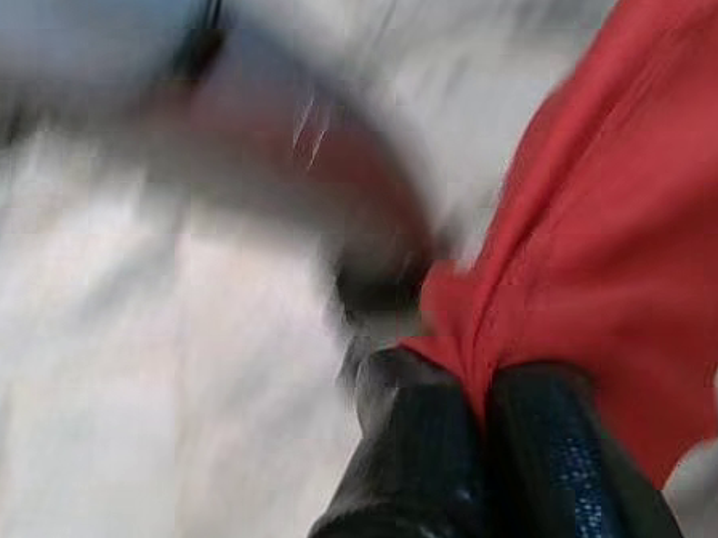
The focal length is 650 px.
**Question:** How far off is the spot at column 180, row 479 from the spot at column 371, row 34?
[A] 71.1 centimetres [B] 149.9 centimetres
**Answer:** A

**Question:** Is the spot at column 98, row 471 in excess of 40 centimetres from the lens?
[A] Yes [B] No
**Answer:** A

**Question:** please estimate depth for the spot at column 263, row 533
[A] 76.8 centimetres [B] 164.9 centimetres
**Answer:** A

**Question:** Find the distance between the spot at column 180, row 479 and the camera.
[A] 82.3 centimetres [B] 51.2 centimetres [C] 31.9 centimetres
**Answer:** A

**Question:** Estimate how far from the lens the spot at column 151, row 383 is.
[A] 88.8 centimetres [B] 32.7 centimetres [C] 19.9 centimetres [D] 53.9 centimetres
**Answer:** A

**Question:** How far is the spot at column 178, row 386 from me, looking through this camera?
[A] 87.4 centimetres [B] 42.8 centimetres
**Answer:** A

**Question:** What's the straight distance from the spot at column 252, row 479 over to the spot at column 98, row 471?
[A] 4.9 centimetres [B] 10.4 centimetres [C] 22.1 centimetres [D] 2.3 centimetres
**Answer:** C

